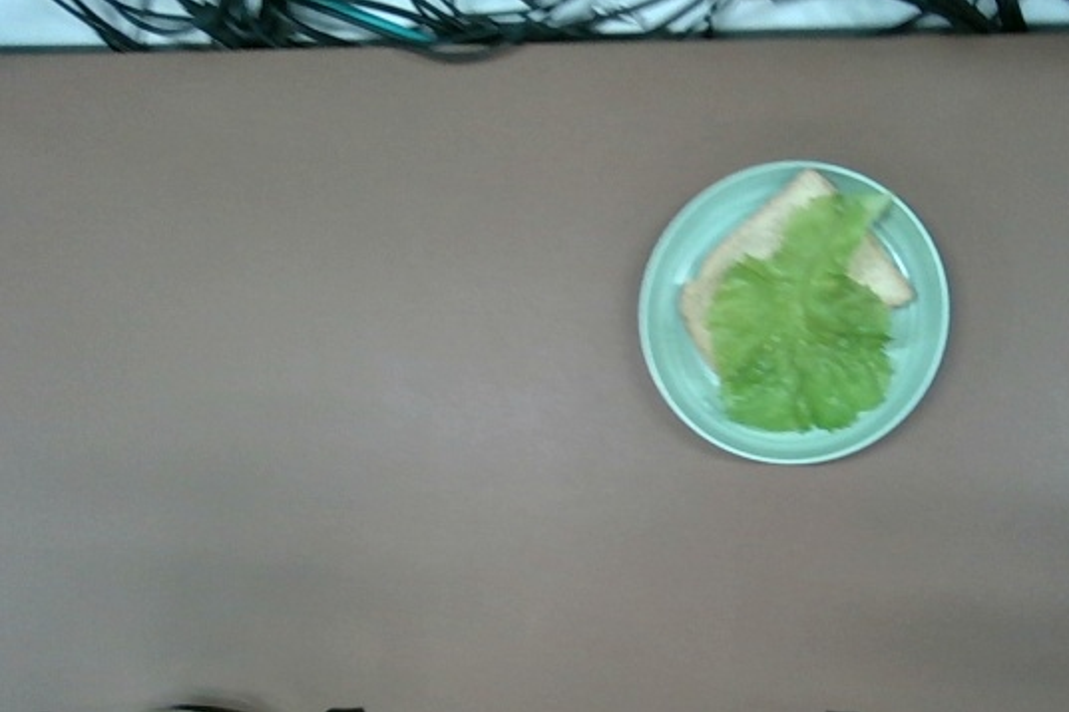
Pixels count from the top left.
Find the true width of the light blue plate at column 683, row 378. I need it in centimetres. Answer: 20.2 cm
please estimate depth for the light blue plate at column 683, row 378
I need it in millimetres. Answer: 532 mm
